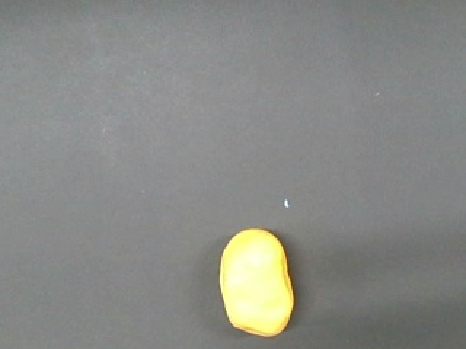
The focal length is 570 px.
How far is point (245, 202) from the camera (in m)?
0.502
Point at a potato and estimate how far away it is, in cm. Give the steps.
Position in the image: (255, 282)
Endpoints: (257, 229), (257, 335)
Size in pixels = 335 − 229 = 106 px
Actual size ≈ 8.9 cm
Depth = focal length × actual size / size in pixels = 570 × 8.9 / 106 = 47.9 cm
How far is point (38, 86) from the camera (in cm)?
48.5
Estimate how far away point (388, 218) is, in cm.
50.4
